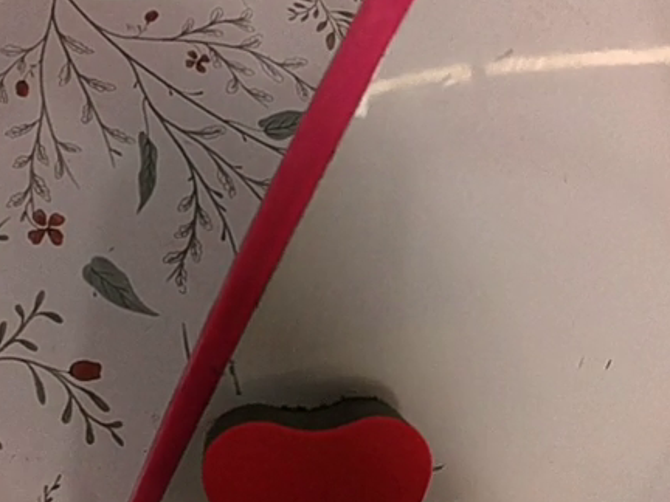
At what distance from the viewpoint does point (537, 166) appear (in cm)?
8.3

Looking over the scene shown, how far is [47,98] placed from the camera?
18.6 cm

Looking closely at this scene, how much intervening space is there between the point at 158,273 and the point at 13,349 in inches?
2.41

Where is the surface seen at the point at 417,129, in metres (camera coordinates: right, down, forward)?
(0.012, -0.018, 0.077)

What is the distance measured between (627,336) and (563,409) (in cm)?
2.2

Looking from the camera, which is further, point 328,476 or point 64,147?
point 64,147

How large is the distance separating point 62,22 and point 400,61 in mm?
195

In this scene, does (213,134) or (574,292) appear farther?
(213,134)

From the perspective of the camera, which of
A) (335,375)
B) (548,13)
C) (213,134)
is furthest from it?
(213,134)

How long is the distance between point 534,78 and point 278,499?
7.8 cm

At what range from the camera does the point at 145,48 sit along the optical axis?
215 mm

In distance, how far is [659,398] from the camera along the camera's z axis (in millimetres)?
118

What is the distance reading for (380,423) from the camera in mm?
80

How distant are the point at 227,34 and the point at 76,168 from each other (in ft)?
0.34

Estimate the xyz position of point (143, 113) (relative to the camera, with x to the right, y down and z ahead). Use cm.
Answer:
(-7.9, -5.8, 20.5)

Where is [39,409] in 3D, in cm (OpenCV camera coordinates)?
(-10.0, 5.3, 15.3)

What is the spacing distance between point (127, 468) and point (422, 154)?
0.15m

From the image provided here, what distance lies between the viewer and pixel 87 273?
17.6 cm

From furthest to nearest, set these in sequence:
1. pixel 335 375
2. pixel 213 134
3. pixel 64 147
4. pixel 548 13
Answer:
pixel 213 134 → pixel 64 147 → pixel 335 375 → pixel 548 13

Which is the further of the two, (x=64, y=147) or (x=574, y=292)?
(x=64, y=147)

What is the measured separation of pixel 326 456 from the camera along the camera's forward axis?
7.8 cm

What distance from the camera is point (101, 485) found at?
0.16 m

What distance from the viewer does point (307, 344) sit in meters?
0.09
